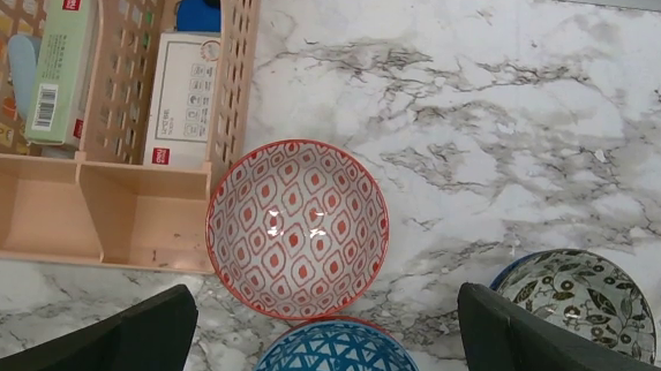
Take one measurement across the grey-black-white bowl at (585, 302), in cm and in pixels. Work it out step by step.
Actual size ≈ 10.2 cm
Opposite edges: (515, 262), (654, 325)
Size in pixels = √((654 - 515)² + (325 - 262)²) = 153 px
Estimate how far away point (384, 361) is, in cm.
29.2
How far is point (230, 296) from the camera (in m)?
0.363
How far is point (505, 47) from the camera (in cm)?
40.4
